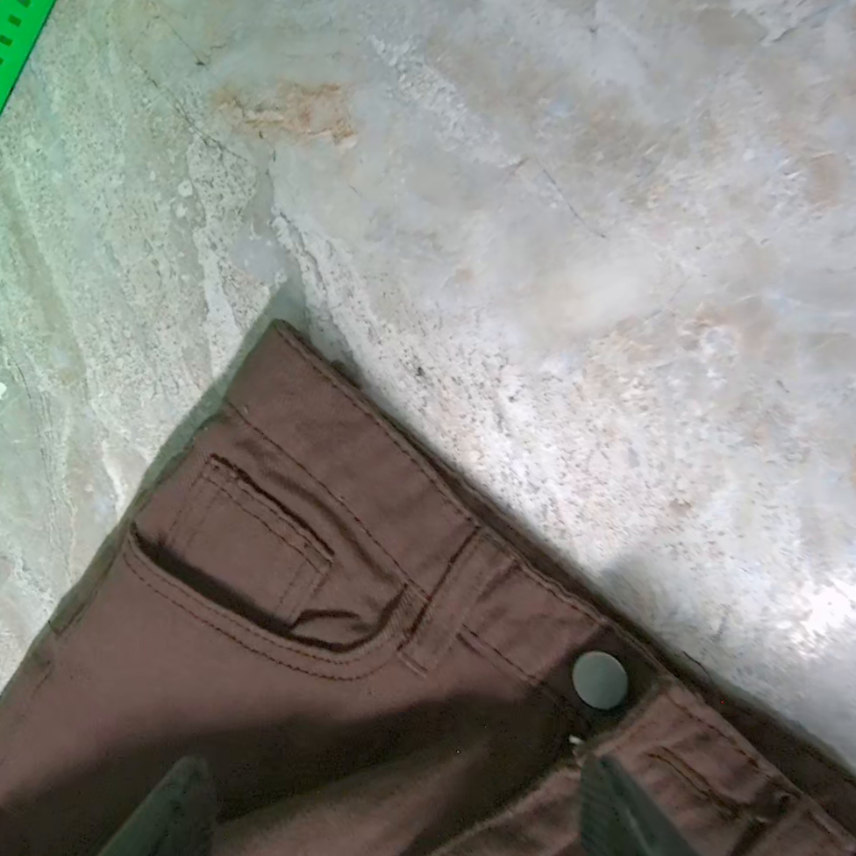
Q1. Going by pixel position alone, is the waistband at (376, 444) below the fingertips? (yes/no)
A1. no

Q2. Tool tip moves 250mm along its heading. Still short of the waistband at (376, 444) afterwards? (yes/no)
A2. no

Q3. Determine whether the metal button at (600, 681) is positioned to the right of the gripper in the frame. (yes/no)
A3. yes

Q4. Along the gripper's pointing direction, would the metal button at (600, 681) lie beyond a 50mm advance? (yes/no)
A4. yes

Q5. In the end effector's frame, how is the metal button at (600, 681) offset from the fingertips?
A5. 68mm right; 59mm down; 76mm forward

